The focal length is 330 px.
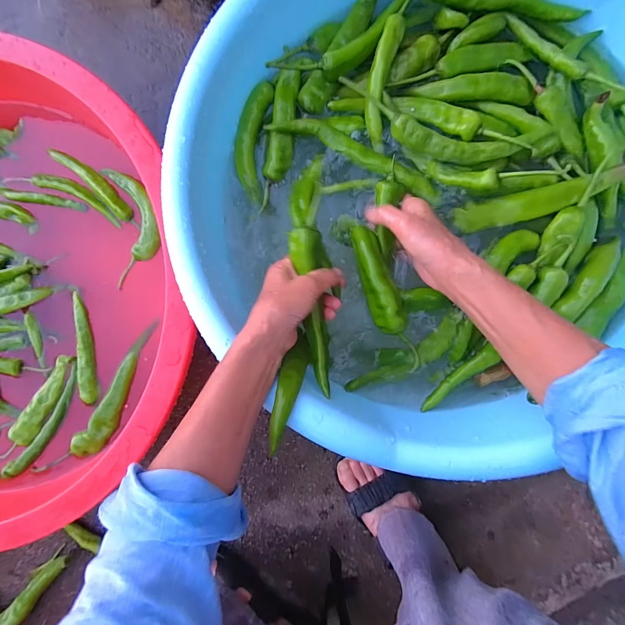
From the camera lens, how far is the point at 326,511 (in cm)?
55.1

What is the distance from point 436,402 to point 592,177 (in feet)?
0.938

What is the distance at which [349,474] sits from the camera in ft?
1.674

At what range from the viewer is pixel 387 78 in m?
0.373

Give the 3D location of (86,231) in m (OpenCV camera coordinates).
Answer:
(-0.344, -0.123, 0.482)

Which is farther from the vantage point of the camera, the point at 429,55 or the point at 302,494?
the point at 302,494

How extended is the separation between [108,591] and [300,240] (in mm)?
298

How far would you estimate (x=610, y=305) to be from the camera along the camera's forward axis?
368 mm

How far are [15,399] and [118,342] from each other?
6.83 inches

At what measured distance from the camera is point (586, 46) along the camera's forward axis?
1.245ft

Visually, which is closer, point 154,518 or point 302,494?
point 154,518

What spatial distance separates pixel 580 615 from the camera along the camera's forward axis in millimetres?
537

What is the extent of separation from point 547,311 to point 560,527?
449mm

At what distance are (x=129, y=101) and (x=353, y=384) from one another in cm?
60.3

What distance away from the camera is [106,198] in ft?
1.529

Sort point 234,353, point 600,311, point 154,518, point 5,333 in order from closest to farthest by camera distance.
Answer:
1. point 154,518
2. point 234,353
3. point 600,311
4. point 5,333

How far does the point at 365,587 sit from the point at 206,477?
17.93 inches

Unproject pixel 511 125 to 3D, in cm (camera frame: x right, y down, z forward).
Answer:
(22.1, -21.0, 36.9)

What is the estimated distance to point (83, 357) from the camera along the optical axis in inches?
18.71

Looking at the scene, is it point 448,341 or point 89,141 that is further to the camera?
point 89,141

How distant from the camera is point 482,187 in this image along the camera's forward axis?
35.6cm

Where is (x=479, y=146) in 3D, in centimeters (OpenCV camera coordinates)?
(18.2, -18.2, 36.0)

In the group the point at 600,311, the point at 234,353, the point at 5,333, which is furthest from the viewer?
the point at 5,333
